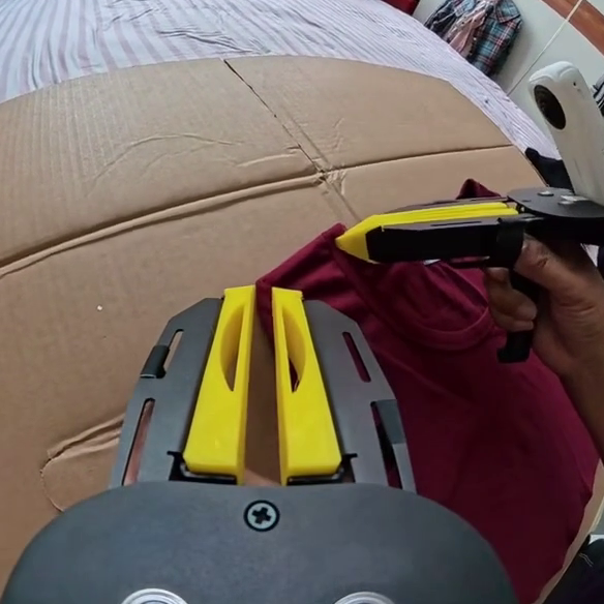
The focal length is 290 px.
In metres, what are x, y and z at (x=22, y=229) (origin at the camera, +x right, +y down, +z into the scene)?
(-0.280, -0.073, 0.200)

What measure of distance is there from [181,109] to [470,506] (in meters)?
0.625

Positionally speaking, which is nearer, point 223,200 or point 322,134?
point 223,200

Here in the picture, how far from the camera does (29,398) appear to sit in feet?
0.535

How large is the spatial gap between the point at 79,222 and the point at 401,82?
0.798 meters

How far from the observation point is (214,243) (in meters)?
0.274

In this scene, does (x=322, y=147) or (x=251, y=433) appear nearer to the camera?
(x=251, y=433)

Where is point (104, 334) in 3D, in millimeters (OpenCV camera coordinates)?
(-164, 29, 208)

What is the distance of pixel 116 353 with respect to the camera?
0.679 ft

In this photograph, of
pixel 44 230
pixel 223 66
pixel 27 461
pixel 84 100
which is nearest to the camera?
pixel 27 461

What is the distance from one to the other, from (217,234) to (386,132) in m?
0.384

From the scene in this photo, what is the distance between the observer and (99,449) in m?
0.176

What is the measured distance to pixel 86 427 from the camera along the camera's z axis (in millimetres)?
177

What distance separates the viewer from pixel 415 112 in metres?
0.557

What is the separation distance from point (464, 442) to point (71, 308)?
424mm

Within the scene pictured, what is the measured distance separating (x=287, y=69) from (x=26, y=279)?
0.551 metres

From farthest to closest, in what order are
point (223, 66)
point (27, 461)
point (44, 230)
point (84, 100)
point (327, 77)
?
point (327, 77) > point (223, 66) > point (84, 100) > point (44, 230) > point (27, 461)

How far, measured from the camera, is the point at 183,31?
1.578 ft

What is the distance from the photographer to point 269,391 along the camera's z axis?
0.799 feet

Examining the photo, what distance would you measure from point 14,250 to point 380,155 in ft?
1.662

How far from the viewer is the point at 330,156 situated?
38.3cm

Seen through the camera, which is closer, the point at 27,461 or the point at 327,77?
the point at 27,461

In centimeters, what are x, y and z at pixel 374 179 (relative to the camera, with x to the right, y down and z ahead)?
(11.0, -17.4, 39.8)
